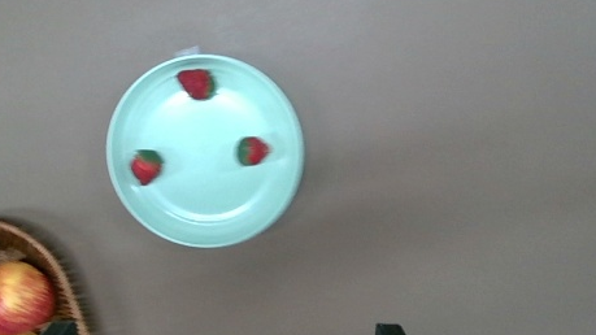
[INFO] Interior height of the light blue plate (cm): 2.0
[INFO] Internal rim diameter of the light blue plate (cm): 18.9
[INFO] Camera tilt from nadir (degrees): 10
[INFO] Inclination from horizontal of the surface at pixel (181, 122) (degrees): 2
